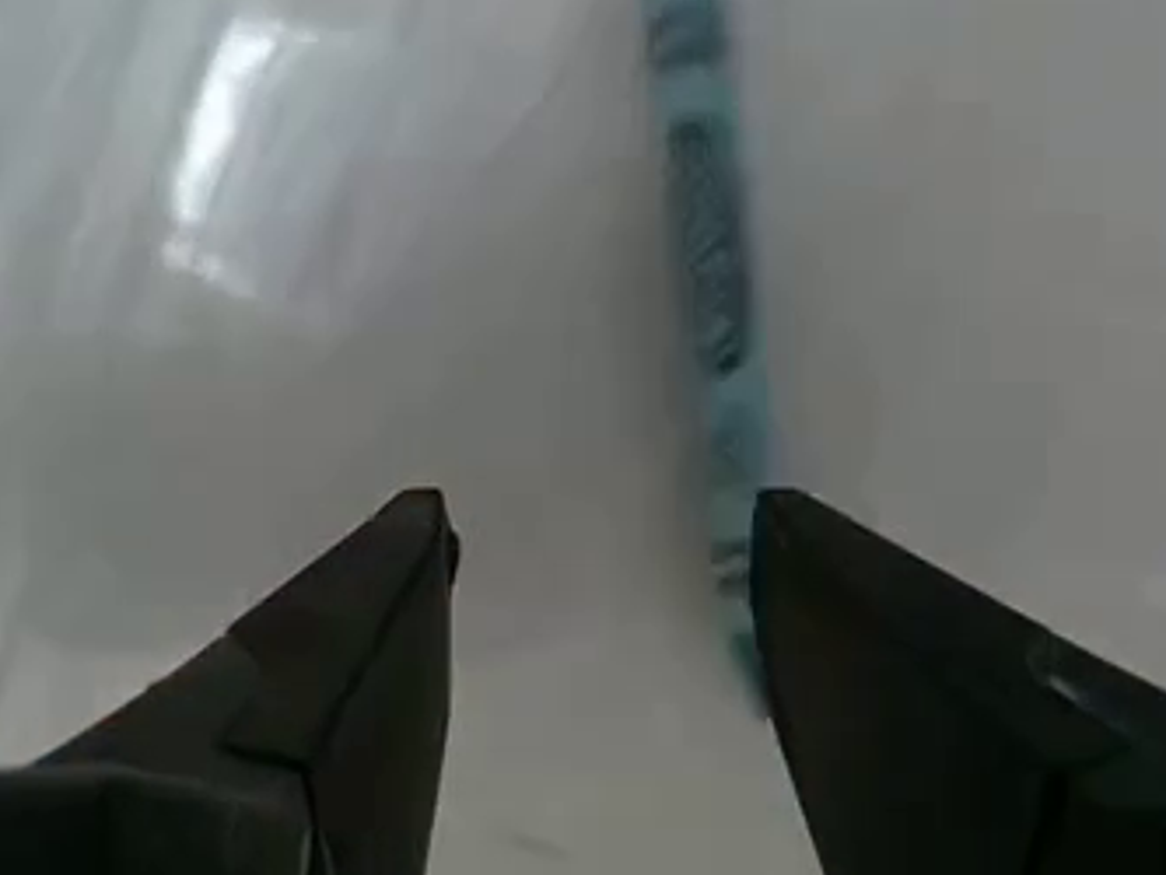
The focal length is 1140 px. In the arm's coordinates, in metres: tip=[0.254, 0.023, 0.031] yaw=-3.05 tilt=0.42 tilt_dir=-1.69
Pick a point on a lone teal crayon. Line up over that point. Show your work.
Lone teal crayon: at (698, 236)
Where the gripper would land: (575, 529)
Gap right in the picture ≈ 0.013 m
Gap up in the picture ≈ 0.032 m
Picture right, in the arm's axes = (cos(yaw), sin(yaw)) = (cos(-3.05), sin(-3.05)) = (-0.996, -0.091)
Picture up, in the arm's axes = (-sin(yaw), cos(yaw)) = (0.091, -0.996)
Move = gap right × picture right + gap up × picture up = 0.013 × (-0.996, -0.091) + 0.032 × (0.091, -0.996) = (-0.010, -0.033) m
New position = tip + move = (0.254, 0.023) + (-0.010, -0.033) = (0.244, -0.010) m
Length of the move = √((-0.010)² + (-0.033)²) = 0.034 m
Lined up already (within 0.02 m)? 0.034 ≥ 0.02, so no
